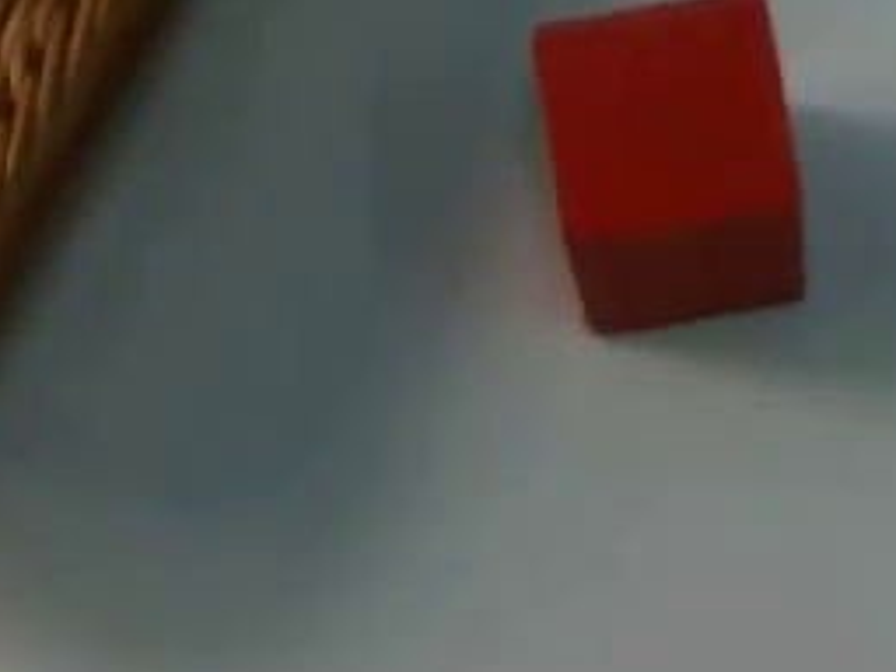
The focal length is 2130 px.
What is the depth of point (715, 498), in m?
0.449
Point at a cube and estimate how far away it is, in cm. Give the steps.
Pixel: (670, 155)
Endpoints: (644, 5), (702, 321)
Apparent size = √((702 − 644)² + (321 − 5)²) = 321 px
True size ≈ 6.9 cm
Distance from the camera = focal length × true size / apparent size = 2130 × 6.9 / 321 = 45.8 cm
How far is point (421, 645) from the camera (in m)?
0.443
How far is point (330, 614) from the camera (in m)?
0.447
